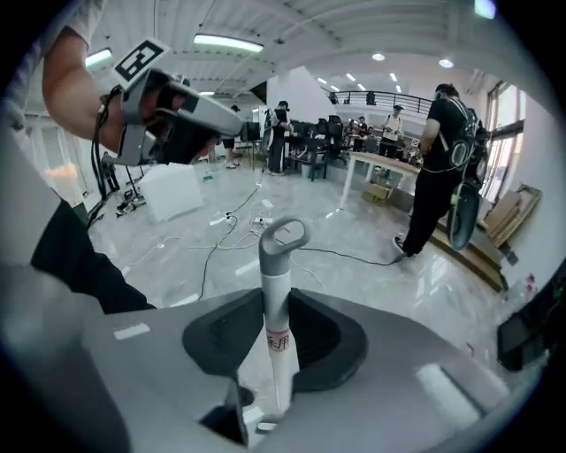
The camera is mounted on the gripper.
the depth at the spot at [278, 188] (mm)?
From where the picture was taken, the spot at [278, 188] is about 2335 mm away.

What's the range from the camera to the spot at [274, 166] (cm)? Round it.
The camera is separated from the spot at [274, 166] by 308 cm.

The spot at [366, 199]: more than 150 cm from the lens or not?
Yep

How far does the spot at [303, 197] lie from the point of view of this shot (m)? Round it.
The spot at [303, 197] appears at a camera distance of 2.05 m.

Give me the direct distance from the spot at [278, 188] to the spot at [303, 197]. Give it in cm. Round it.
As the crow flies, the spot at [278, 188] to the spot at [303, 197] is 54 cm.

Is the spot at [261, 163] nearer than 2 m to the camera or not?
Nope

